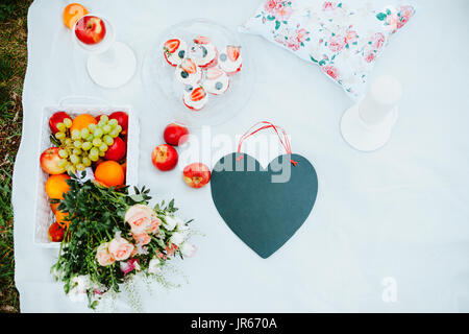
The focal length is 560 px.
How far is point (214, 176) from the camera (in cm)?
157.0
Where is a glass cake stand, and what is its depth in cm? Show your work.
Position in the image: (174, 89)
Edges: (143, 63), (251, 91)
Span in the image = √((251 − 143)² + (91 − 63)²) = 112 px
True span ≈ 31.3 cm
Distance = focal length × true span ÷ span in the image = 560 × 31.3 ÷ 112 = 156.5 cm
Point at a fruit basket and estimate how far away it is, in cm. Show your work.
Position in the image: (46, 143)
Edges: (33, 242), (114, 105)
Span in the image = √((114 − 33)² + (242 − 105)²) = 159 px
True span ≈ 40.5 cm
Distance = focal length × true span ÷ span in the image = 560 × 40.5 ÷ 159 = 142.6 cm
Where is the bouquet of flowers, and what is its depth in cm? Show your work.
Position in the image: (115, 239)
Edges: (52, 266), (190, 220)
Span in the image = √((190 − 52)² + (266 − 220)²) = 145 px
True span ≈ 33.1 cm
Distance = focal length × true span ÷ span in the image = 560 × 33.1 ÷ 145 = 127.8 cm
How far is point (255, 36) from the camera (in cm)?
164.7
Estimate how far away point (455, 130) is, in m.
1.609
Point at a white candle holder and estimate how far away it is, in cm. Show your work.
Position in the image: (373, 116)
Edges: (353, 147), (395, 78)
Span in the image = √((395 − 353)² + (147 − 78)²) = 81 px
True span ≈ 21.9 cm
Distance = focal length × true span ÷ span in the image = 560 × 21.9 ÷ 81 = 151.4 cm
